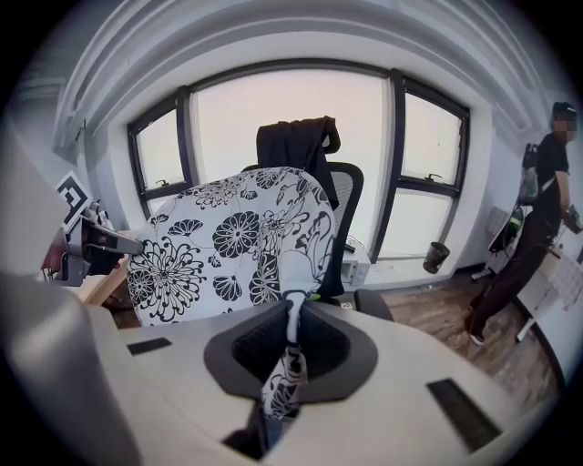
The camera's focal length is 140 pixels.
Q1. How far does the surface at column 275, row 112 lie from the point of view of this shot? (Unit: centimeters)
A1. 78.9 centimeters

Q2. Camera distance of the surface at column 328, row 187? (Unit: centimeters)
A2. 44.7 centimeters

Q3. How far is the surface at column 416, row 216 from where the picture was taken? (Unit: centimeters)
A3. 99.7 centimeters

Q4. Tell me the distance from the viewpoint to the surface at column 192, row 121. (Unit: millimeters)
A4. 797 millimeters

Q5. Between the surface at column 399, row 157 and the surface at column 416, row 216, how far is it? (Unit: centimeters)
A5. 58.5 centimeters

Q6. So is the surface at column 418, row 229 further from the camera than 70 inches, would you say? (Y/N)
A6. N

